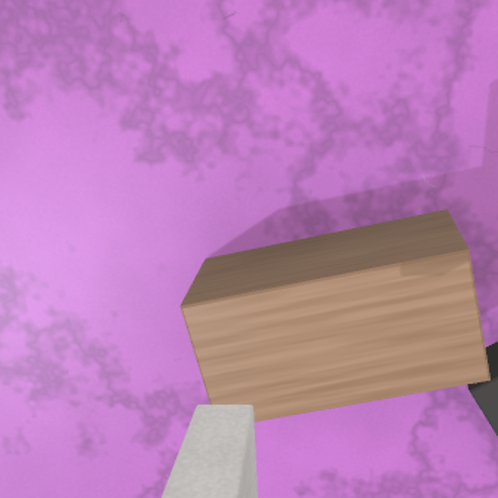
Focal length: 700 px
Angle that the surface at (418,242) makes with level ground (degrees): 90
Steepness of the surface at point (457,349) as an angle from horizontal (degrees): 0
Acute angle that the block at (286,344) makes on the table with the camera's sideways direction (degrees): 14
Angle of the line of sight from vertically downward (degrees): 20
